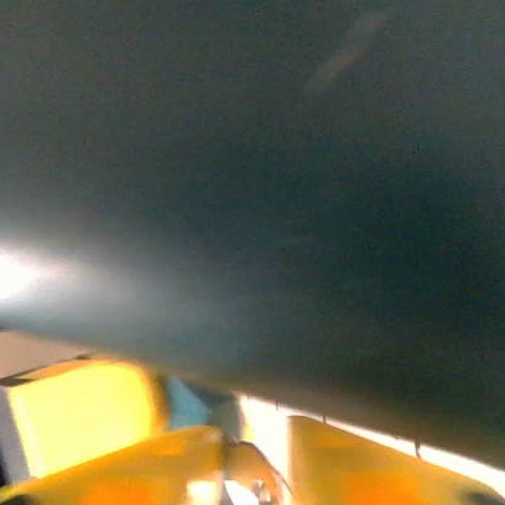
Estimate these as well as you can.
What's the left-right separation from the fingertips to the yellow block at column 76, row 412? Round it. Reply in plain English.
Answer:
The TCP must translate sideways to align with the yellow block at column 76, row 412, by 0.04 m left.
